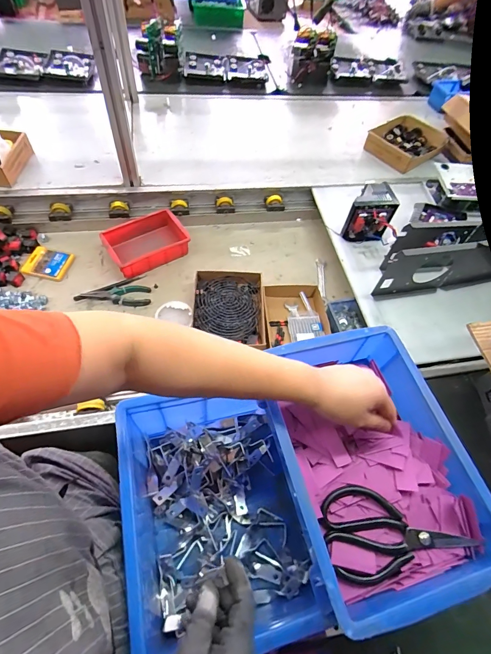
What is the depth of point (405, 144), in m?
1.10
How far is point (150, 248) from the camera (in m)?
0.86
